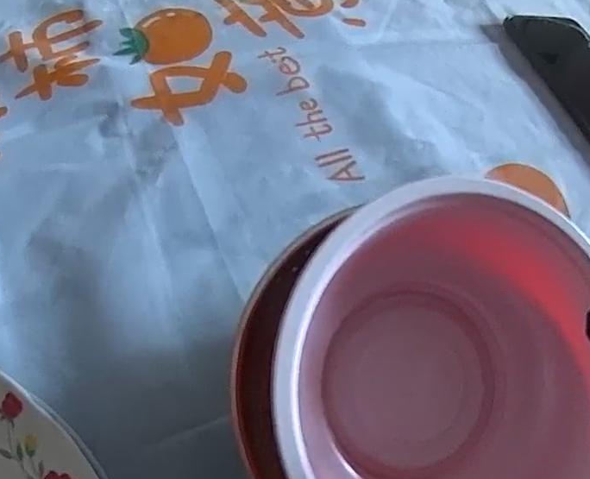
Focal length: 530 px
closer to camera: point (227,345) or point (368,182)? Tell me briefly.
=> Point (227,345) is nearer the lens.
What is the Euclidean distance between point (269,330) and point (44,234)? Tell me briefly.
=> Straight line: 5.3 inches.
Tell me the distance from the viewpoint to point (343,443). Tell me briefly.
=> That's 6.2 inches.
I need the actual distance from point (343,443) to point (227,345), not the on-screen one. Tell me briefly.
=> About 2.6 inches.
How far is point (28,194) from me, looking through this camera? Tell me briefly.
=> Somewhere near 9.1 inches.
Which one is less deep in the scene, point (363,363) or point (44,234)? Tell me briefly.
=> Point (363,363) is the nearer one.
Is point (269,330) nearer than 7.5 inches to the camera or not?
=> Yes
